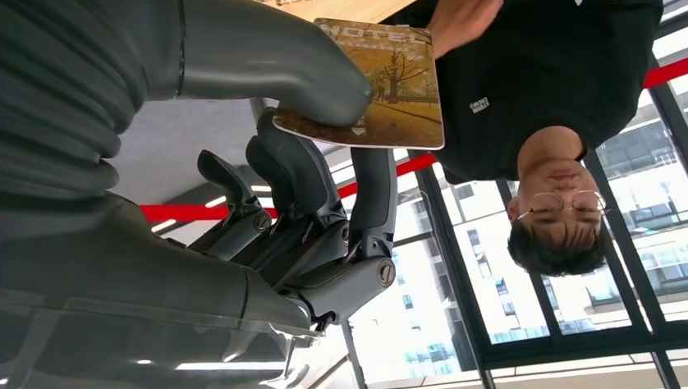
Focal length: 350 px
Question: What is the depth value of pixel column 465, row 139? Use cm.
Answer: 77.0 centimetres.

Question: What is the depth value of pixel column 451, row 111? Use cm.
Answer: 77.7 centimetres.

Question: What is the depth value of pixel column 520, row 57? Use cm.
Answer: 67.5 centimetres.

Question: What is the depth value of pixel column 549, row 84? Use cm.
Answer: 65.5 centimetres.

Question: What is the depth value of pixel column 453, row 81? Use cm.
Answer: 75.9 centimetres.

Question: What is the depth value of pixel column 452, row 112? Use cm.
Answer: 77.3 centimetres.

